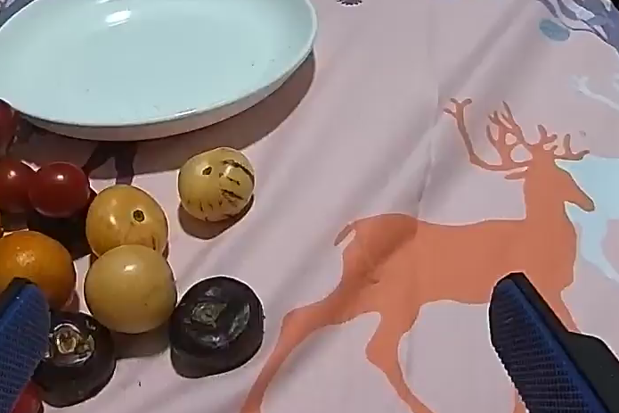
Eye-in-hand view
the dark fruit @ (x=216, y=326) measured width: 4.1 cm
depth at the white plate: 43.6 cm
